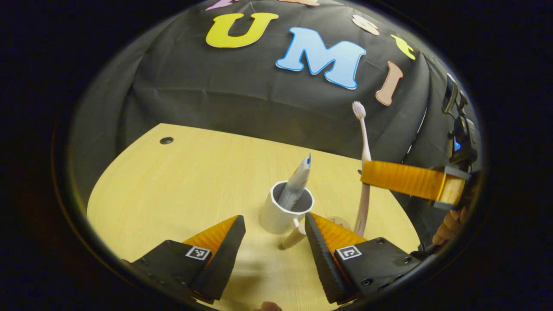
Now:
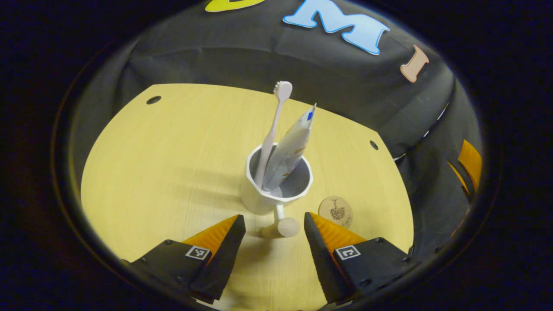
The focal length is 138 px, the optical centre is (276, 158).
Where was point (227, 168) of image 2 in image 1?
[251, 200]
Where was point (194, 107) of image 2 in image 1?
[209, 151]
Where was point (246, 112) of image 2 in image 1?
[255, 156]
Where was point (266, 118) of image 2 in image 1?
[273, 161]
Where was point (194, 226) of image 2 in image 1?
hidden
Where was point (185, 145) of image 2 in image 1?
[209, 183]
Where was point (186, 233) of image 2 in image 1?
hidden
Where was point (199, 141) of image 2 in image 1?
[222, 180]
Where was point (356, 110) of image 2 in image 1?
[342, 145]
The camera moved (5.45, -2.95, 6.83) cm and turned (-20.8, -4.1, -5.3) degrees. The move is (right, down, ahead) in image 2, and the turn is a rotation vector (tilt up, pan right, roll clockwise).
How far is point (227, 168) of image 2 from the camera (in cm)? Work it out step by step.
Same point in image 1: (251, 200)
Lens distortion: too large to triangulate
Estimated depth ≈ 25.0 cm
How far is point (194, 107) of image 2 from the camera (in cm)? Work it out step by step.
Same point in image 1: (209, 151)
Lens distortion: too large to triangulate
Estimated depth ≈ 32.6 cm
